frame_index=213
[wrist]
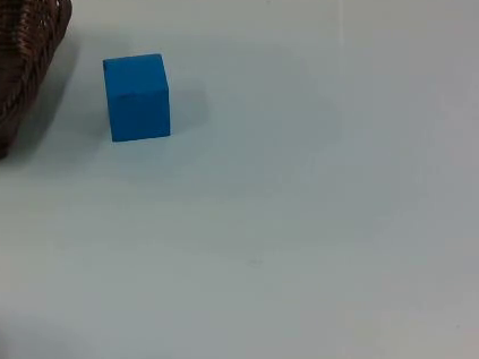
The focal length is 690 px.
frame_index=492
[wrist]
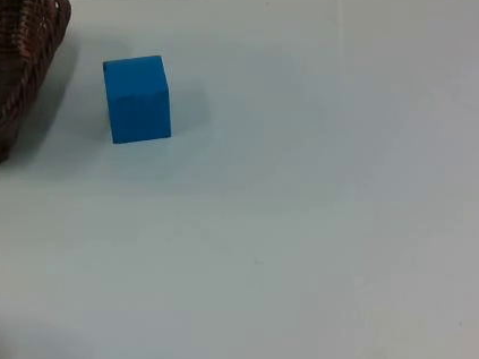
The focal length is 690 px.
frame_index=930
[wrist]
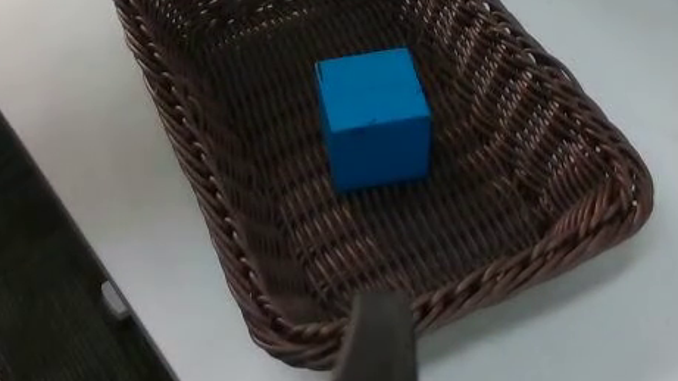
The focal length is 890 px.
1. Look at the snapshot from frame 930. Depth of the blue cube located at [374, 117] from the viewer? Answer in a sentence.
I'd say 44.1 centimeters.
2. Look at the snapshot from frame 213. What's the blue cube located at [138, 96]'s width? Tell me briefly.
5.1 centimeters or so.
